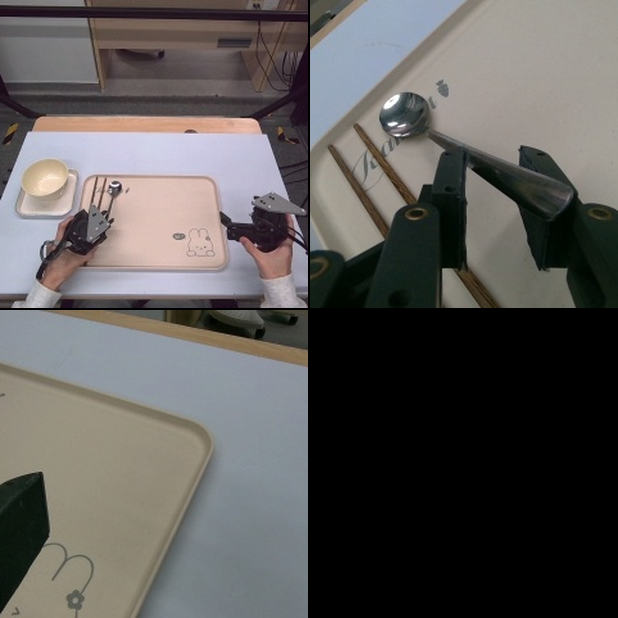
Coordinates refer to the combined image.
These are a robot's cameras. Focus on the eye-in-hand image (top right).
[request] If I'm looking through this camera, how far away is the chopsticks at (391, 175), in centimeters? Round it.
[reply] 18 cm
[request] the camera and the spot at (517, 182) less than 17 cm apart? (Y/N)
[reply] Y
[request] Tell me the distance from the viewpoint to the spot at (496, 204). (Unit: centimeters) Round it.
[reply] 15 cm
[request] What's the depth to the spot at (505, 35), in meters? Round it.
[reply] 0.21 m
